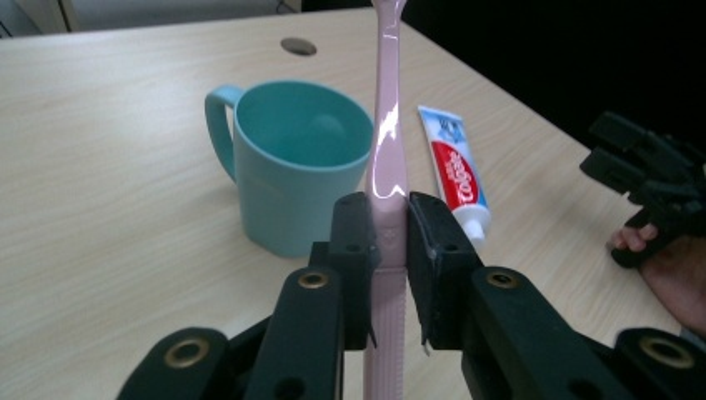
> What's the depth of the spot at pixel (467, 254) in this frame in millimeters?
Approximately 74 millimetres.
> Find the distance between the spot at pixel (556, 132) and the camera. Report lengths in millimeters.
Approximately 508 millimetres.
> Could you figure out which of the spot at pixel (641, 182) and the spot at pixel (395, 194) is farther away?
The spot at pixel (641, 182).
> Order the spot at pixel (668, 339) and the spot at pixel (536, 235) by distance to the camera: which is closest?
The spot at pixel (668, 339).
